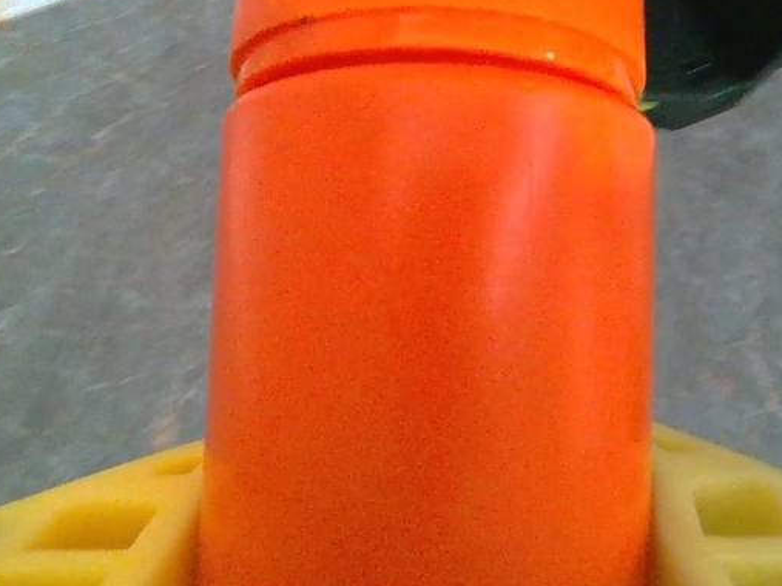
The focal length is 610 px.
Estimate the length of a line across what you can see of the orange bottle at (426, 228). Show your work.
Physical size ≈ 4.8 cm
Edges: (220, 225), (653, 233)
Size in pixels = √((653 − 220)² + (233 − 225)²) = 433 px
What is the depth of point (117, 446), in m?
0.268
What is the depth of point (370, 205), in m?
0.056
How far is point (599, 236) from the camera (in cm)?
6.1
